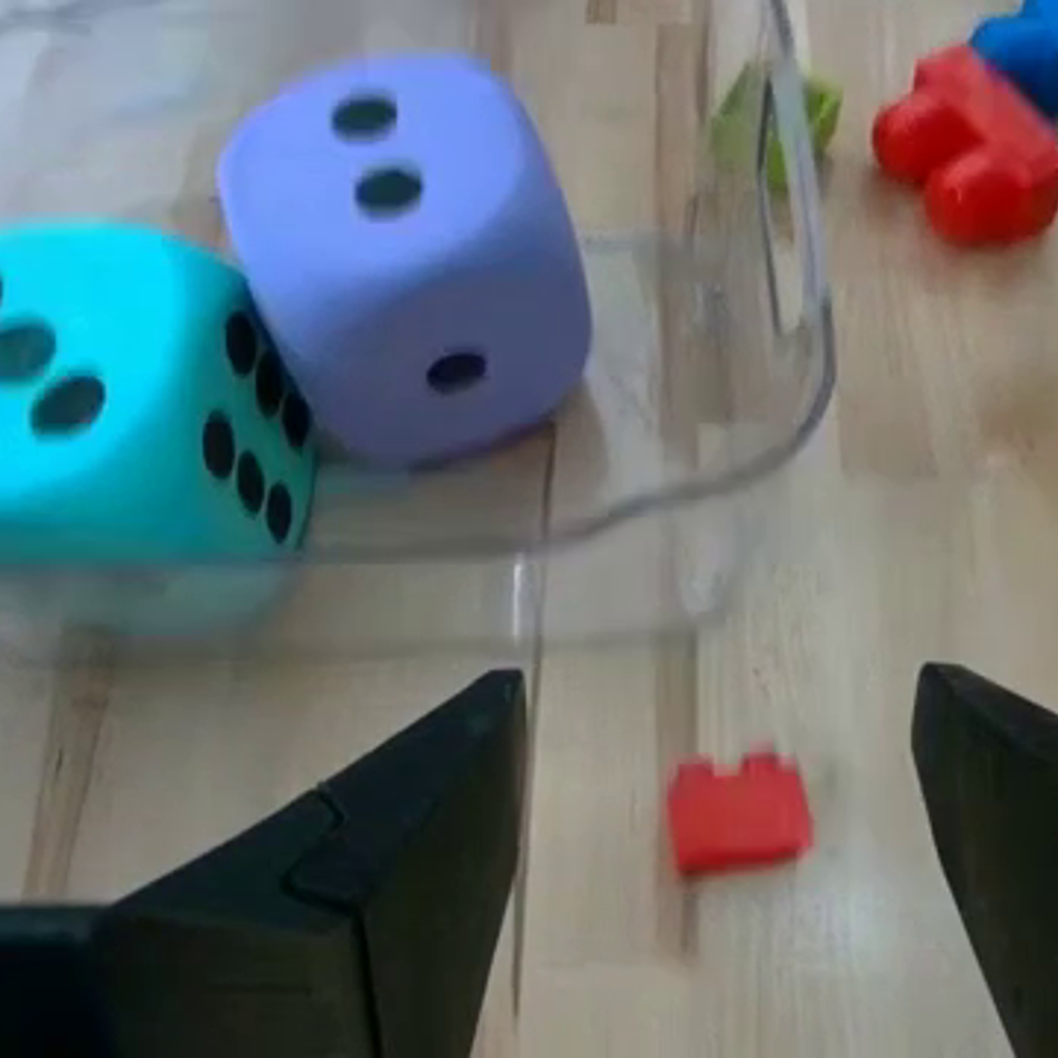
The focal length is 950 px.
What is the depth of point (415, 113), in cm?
24.0
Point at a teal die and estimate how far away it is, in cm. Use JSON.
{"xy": [63, 398], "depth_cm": 20.8}
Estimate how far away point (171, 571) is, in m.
0.22
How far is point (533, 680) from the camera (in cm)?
26.4
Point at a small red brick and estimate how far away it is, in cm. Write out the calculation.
Position in the image: (739, 815)
Edge pixels: (668, 819), (805, 801)
Size in pixels = √((805 - 668)² + (819 - 801)²) = 138 px
Real size ≈ 3.2 cm
Depth = focal length · real size / size in pixels = 950 · 3.2 / 138 = 22.0 cm
